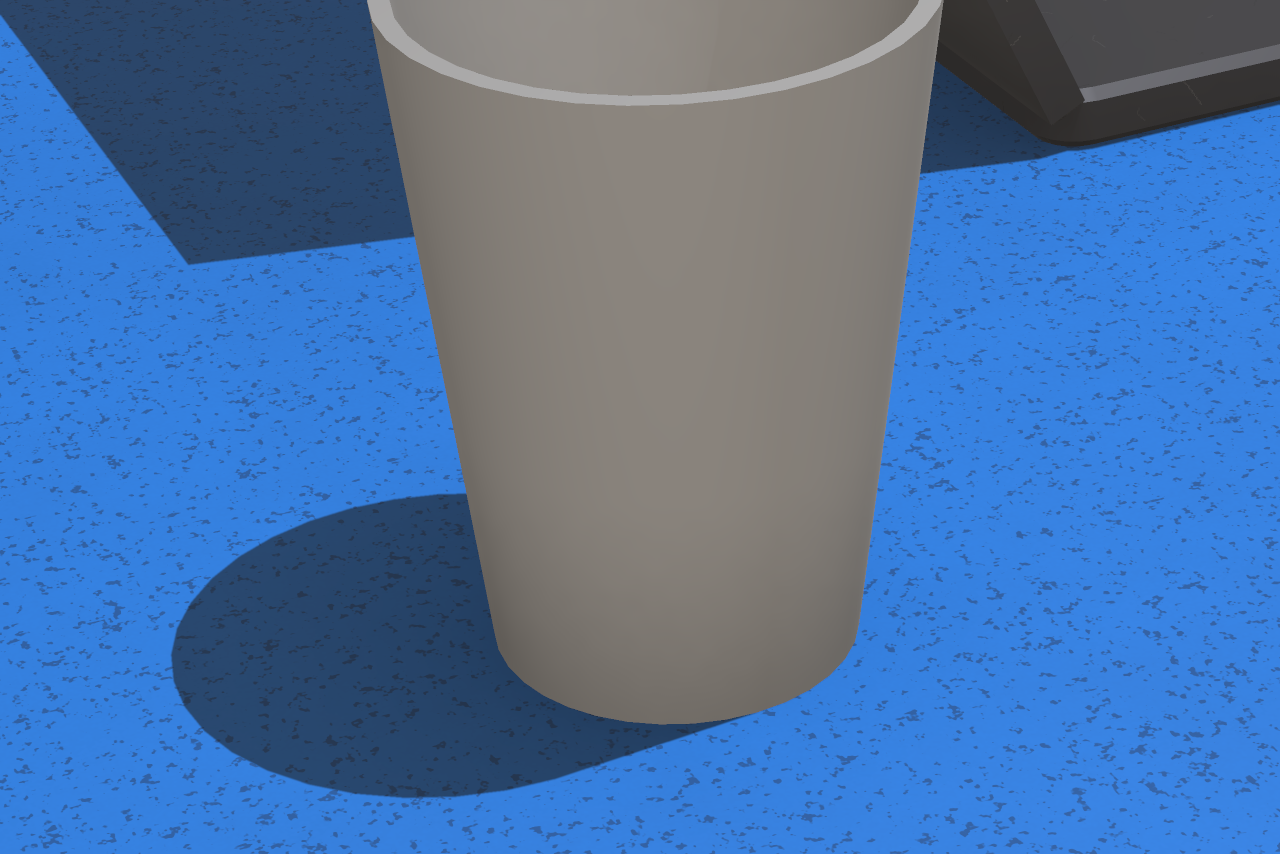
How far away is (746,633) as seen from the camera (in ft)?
1.634

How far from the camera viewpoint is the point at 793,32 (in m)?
0.511

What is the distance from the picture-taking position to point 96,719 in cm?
51.2

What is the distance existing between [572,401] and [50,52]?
0.279 meters

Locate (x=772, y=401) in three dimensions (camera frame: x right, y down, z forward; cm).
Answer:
(1.8, -0.3, 47.5)

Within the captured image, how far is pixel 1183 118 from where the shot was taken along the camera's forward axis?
67.0 centimetres

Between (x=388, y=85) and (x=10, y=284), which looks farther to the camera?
(x=10, y=284)

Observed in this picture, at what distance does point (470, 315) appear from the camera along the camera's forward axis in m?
0.478

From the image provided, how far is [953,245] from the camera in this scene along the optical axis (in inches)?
24.89

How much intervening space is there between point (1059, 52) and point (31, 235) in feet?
0.631

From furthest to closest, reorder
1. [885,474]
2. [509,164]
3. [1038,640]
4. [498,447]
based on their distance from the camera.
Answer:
[885,474], [1038,640], [498,447], [509,164]

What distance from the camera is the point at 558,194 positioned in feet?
1.492

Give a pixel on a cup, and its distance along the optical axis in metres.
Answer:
(665,322), 0.464 metres

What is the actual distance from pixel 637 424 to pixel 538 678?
55mm

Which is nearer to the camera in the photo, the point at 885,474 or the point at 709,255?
the point at 709,255

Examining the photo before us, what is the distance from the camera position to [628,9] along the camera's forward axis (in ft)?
1.693

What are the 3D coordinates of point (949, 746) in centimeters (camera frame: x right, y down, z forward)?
(4.4, 4.5, 49.9)

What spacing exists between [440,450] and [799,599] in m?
0.096
